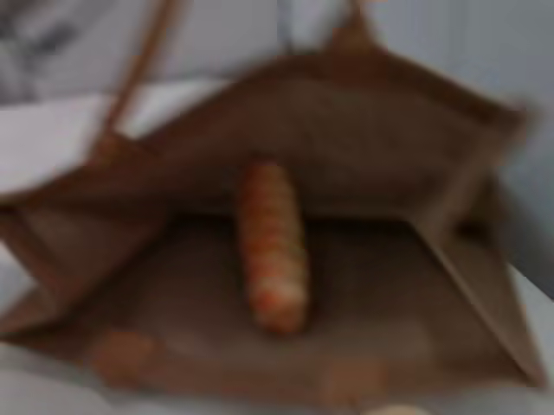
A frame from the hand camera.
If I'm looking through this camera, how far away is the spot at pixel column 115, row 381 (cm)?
Somewhere near 36.5 centimetres.
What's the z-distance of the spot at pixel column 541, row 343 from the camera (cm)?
Close to 40.7 centimetres.
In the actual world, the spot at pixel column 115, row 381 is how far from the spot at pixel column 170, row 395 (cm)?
I get 4.0 centimetres.
